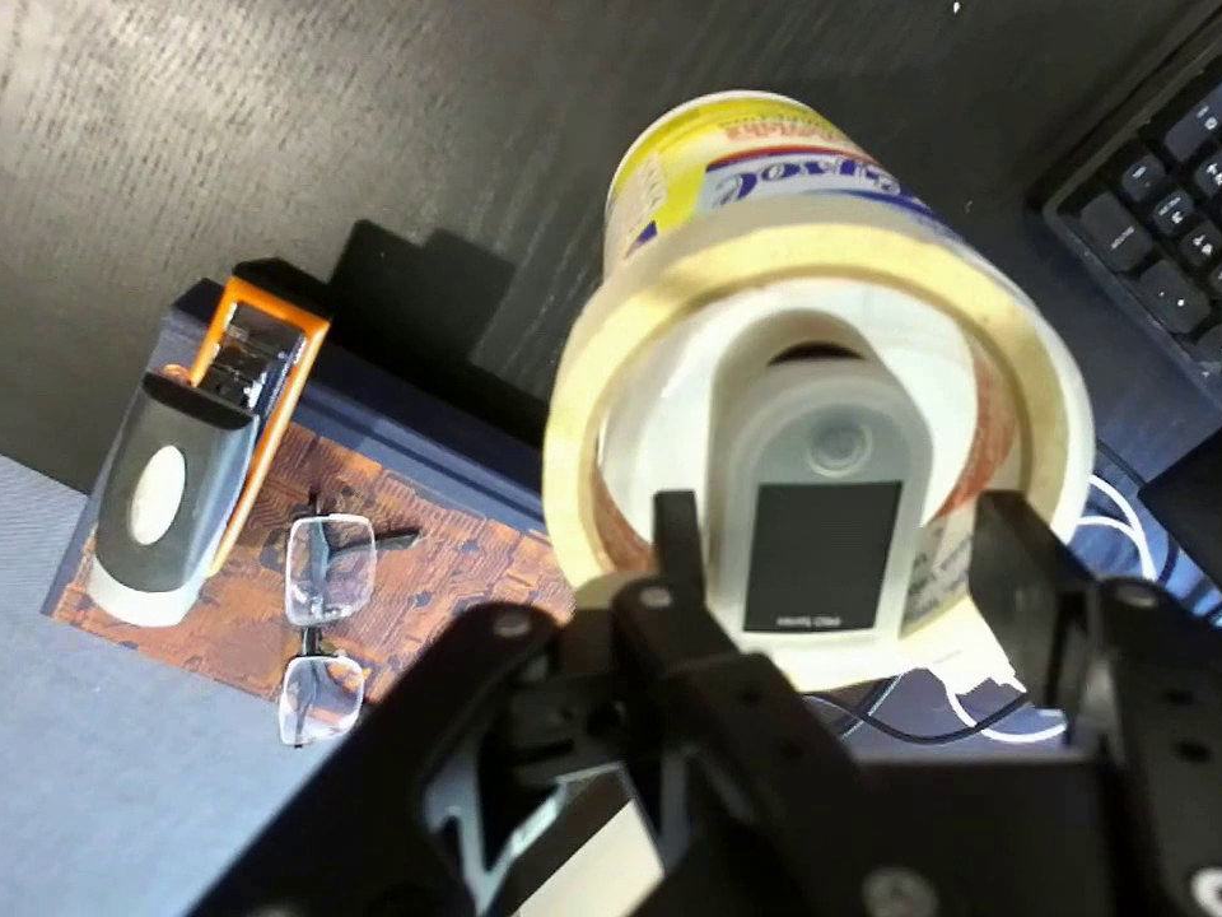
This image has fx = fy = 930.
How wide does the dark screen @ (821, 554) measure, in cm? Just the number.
2.6
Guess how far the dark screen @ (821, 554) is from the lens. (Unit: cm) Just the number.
17.1
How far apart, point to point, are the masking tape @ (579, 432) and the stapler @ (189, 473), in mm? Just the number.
162
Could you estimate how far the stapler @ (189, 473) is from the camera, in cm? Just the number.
27.2
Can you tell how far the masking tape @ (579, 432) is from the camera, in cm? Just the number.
16.7
